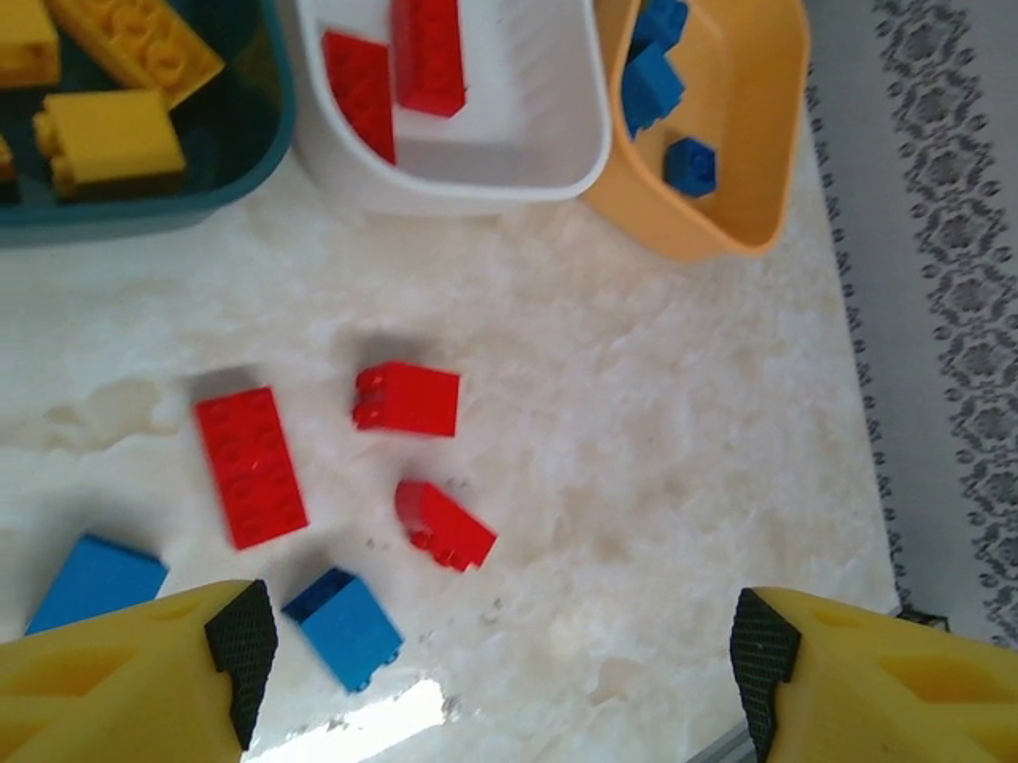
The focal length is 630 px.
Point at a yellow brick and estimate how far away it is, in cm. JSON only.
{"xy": [112, 147], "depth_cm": 23.0}
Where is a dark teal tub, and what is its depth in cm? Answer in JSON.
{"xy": [234, 127], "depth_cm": 27.2}
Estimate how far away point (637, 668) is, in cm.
39.0
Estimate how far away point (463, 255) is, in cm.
35.3
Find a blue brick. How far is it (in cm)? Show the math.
Location: (338, 612)
Endpoints: (314, 584), (379, 666)
Apparent size = √((379 − 314)² + (666 − 584)²) = 105 px
True size ≈ 4.6 cm
Depth = focal length × true size ÷ apparent size = 630 × 4.6 ÷ 105 = 27.6 cm
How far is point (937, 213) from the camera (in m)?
0.58
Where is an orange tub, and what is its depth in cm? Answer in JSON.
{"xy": [740, 59], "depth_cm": 50.2}
